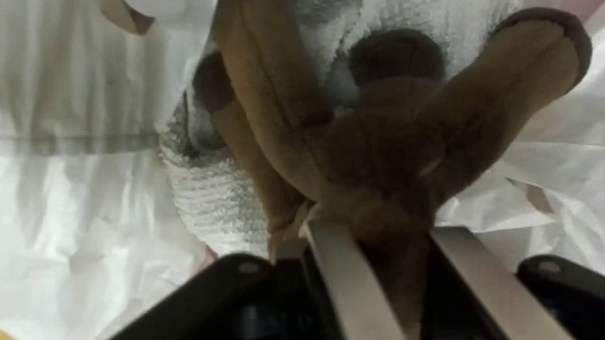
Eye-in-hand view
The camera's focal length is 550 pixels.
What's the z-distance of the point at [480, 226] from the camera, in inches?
9.8 inches
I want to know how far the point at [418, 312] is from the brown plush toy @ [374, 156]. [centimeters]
4.2 centimeters
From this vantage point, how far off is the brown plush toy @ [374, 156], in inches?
5.3 inches
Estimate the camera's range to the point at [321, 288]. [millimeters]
108 millimeters
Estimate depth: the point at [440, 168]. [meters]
0.137 meters
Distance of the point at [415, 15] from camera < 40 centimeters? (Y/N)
Y
